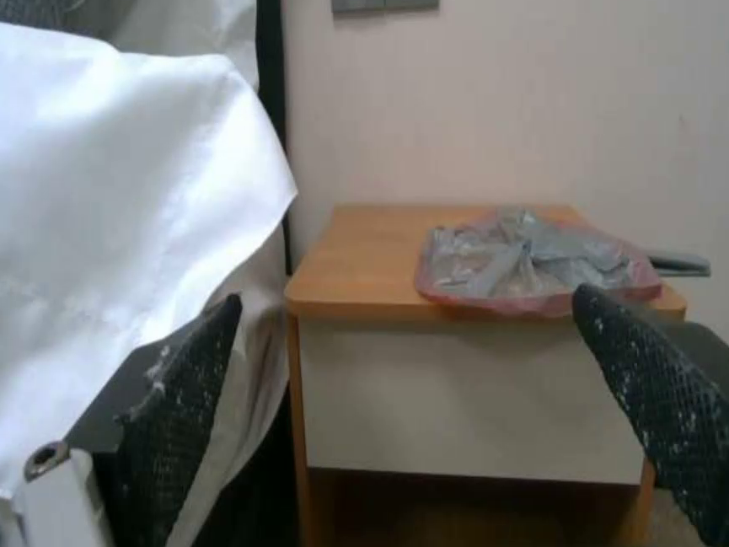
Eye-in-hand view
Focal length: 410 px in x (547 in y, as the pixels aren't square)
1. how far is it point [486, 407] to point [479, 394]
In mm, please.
15
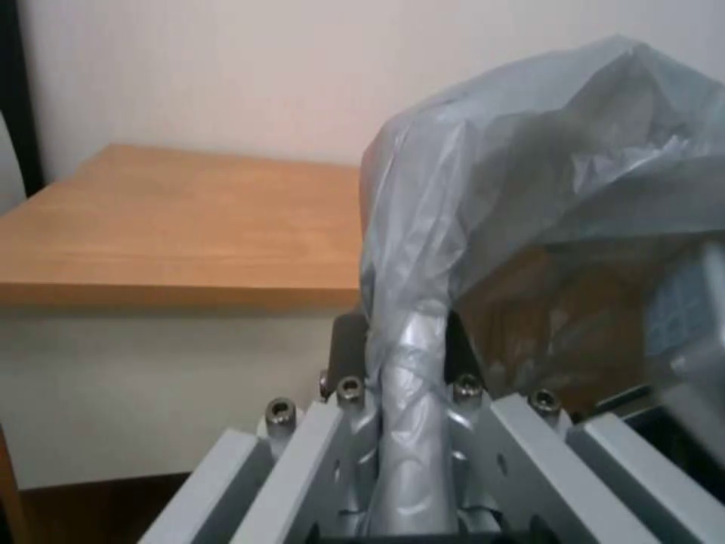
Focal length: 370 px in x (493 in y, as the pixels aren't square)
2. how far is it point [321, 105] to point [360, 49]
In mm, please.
89
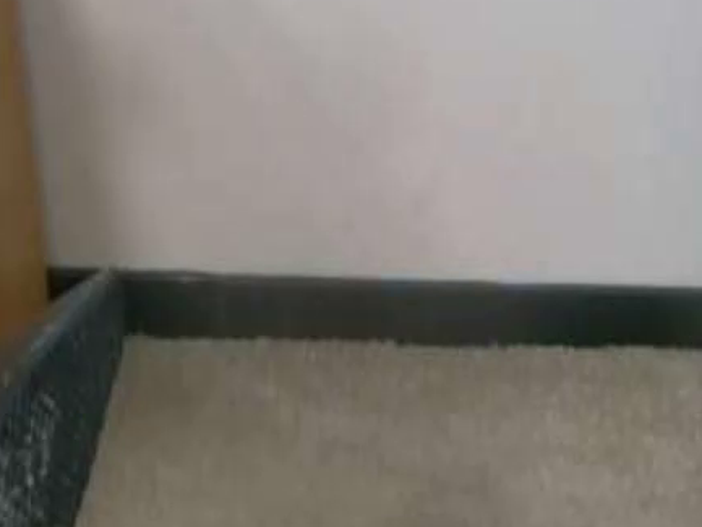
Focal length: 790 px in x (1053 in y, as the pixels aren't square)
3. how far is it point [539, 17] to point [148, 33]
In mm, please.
327
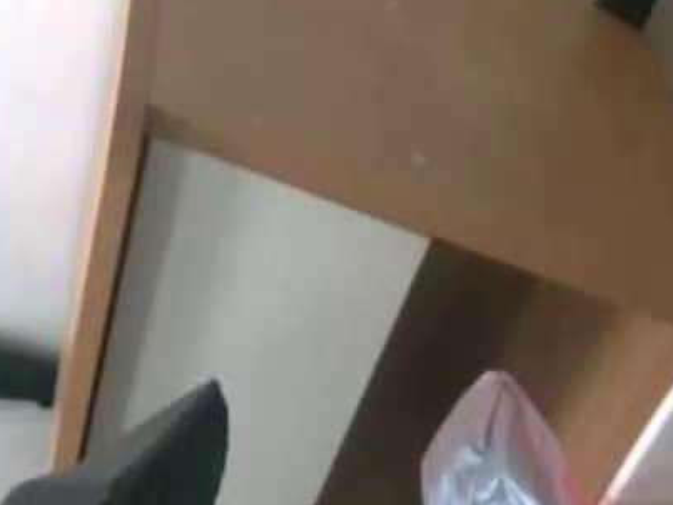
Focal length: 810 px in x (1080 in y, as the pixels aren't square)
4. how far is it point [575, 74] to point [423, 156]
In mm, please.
219
